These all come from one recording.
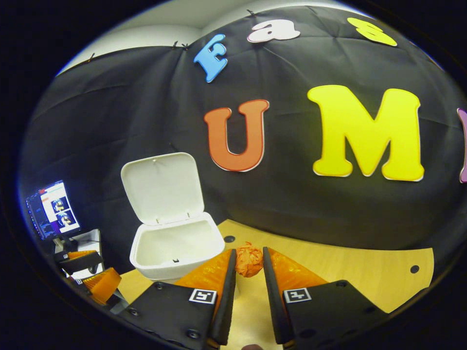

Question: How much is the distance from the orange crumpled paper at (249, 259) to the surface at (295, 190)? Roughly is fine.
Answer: My estimate is 41 cm.

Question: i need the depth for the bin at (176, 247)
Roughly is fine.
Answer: I'd estimate 43 cm.

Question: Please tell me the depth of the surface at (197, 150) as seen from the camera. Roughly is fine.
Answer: About 71 cm from the camera.

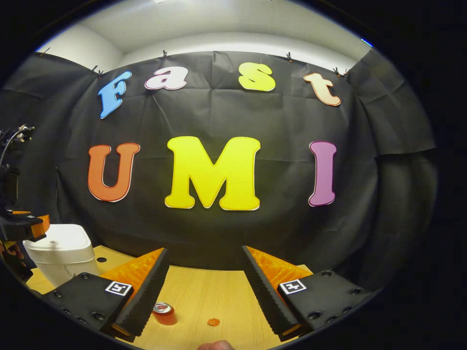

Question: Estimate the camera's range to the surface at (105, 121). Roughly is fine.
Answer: It's 55 cm away.

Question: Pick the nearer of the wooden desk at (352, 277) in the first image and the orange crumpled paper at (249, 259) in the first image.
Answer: The orange crumpled paper, I think.

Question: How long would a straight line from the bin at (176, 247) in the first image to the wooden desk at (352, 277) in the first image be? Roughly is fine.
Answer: My estimate is 60 cm.

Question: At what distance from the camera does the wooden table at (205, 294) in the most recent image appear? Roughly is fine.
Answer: 40 cm, roughly.

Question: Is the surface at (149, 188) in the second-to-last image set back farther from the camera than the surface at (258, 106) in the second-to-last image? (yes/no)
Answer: No

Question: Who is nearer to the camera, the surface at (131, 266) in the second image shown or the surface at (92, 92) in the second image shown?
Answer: Looks like the surface at (131, 266) in the second image shown.

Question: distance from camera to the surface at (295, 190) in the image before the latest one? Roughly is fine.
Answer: That's 48 cm.

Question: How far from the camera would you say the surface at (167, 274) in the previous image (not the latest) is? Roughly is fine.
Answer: About 23 cm from the camera.

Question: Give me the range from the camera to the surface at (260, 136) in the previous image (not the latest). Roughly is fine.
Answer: Roughly 51 cm from the viewpoint.

